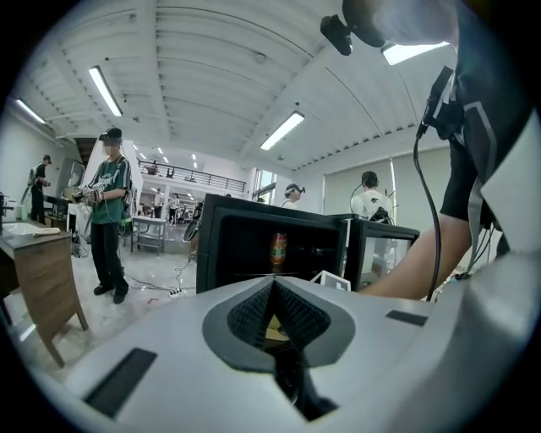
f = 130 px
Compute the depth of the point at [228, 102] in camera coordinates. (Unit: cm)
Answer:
161 centimetres
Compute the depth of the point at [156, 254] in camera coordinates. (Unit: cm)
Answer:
218 centimetres
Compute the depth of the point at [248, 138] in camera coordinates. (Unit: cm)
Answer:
250 centimetres
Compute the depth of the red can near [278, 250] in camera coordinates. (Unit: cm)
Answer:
43 centimetres
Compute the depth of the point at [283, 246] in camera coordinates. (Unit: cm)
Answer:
43 centimetres
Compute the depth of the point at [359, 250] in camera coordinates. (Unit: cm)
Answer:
28 centimetres
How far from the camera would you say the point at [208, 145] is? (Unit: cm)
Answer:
280 centimetres
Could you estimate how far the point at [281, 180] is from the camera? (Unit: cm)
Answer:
411 centimetres
